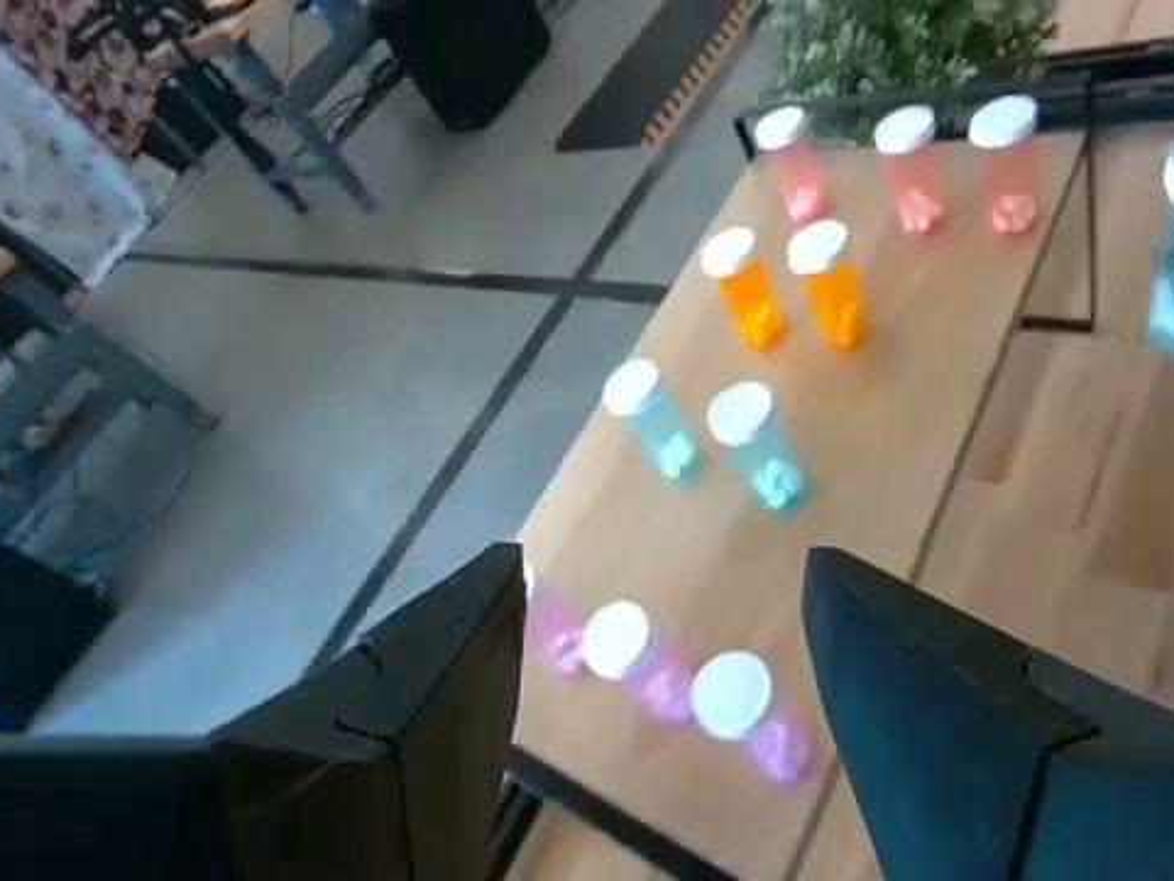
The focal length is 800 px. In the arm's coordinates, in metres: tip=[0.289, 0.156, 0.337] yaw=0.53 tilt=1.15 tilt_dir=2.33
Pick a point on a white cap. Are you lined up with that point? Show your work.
White cap: at (734, 688)
Where the gripper would land if it went straight down: below the picture
Gap right in the picture ~ -0.037 m
Gap up in the picture ~ 0.055 m
Picture right, in the arm's axes = (cos(yaw), sin(yaw)) = (cos(0.53), sin(0.53)) = (0.863, 0.506)
Picture up, in the arm's axes = (-sin(yaw), cos(yaw)) = (-0.506, 0.863)
Move = gap right * picture right + gap up * picture up = -0.037 * (0.863, 0.506) + 0.055 * (-0.506, 0.863) = (-0.060, 0.029) m
Target = tip + move = (0.289, 0.156) + (-0.060, 0.029) = (0.229, 0.185) m
Length of the move = sqrt((-0.060)**2 + 0.029**2) = 0.067 m
Lined up (within 0.02 m)? 0.067 >= 0.02, so no
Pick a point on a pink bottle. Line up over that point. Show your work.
Pink bottle: at (1001, 130)
Where the gripper would land if it went straight down: below the picture
Gap right in the picture ~ 0.117 m
Gap up in the picture ~ 0.284 m
Picture right, in the arm's axes = (cos(yaw), sin(yaw)) = (cos(0.53), sin(0.53)) = (0.863, 0.506)
Picture up, in the arm's axes = (-sin(yaw), cos(yaw)) = (-0.506, 0.863)
Move = gap right * picture right + gap up * picture up = 0.117 * (0.863, 0.506) + 0.284 * (-0.506, 0.863) = (-0.043, 0.304) m
Target = tip + move = (0.289, 0.156) + (-0.043, 0.304) = (0.246, 0.460) m
Length of the move = sqrt((-0.043)**2 + 0.304**2) = 0.307 m
Already lined up (within 0.02 m)? 0.307 >= 0.02, so no
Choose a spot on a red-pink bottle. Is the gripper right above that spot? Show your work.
Red-pink bottle: at (903, 133)
Where the gripper would land if it went straight down: below the picture
Gap right in the picture ~ 0.081 m
Gap up in the picture ~ 0.308 m
Picture right, in the arm's axes = (cos(yaw), sin(yaw)) = (cos(0.53), sin(0.53)) = (0.863, 0.506)
Picture up, in the arm's axes = (-sin(yaw), cos(yaw)) = (-0.506, 0.863)
Move = gap right * picture right + gap up * picture up = 0.081 * (0.863, 0.506) + 0.308 * (-0.506, 0.863) = (-0.086, 0.307) m
Target = tip + move = (0.289, 0.156) + (-0.086, 0.307) = (0.203, 0.463) m
Length of the move = sqrt((-0.086)**2 + 0.307**2) = 0.319 m
Lined up (within 0.02 m)? 0.319 >= 0.02, so no
